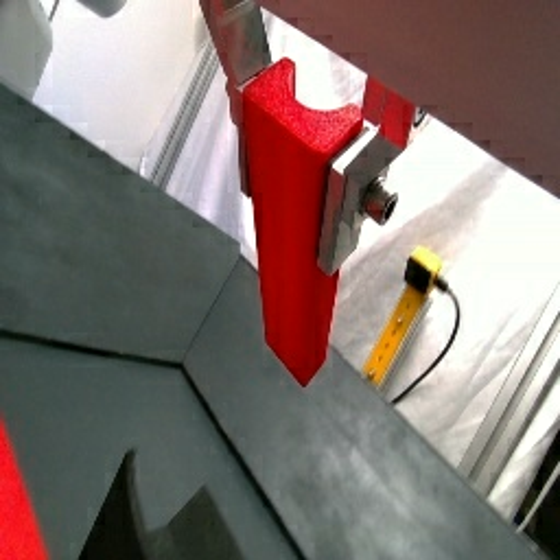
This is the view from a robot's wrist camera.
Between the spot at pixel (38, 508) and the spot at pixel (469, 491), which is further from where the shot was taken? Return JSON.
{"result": "spot at pixel (469, 491)"}
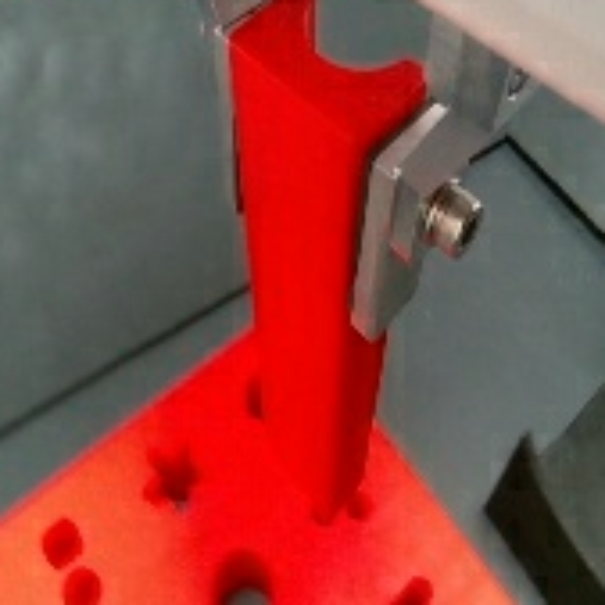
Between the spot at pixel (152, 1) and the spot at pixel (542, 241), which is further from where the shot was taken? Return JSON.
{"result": "spot at pixel (542, 241)"}
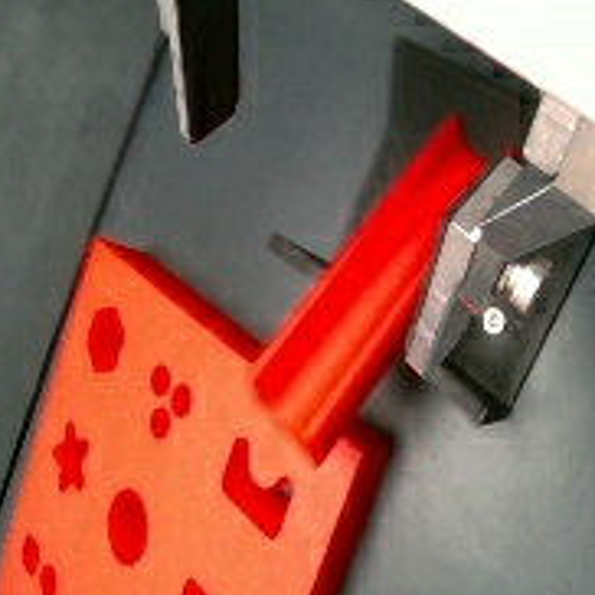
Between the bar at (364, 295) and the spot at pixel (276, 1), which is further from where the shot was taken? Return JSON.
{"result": "spot at pixel (276, 1)"}
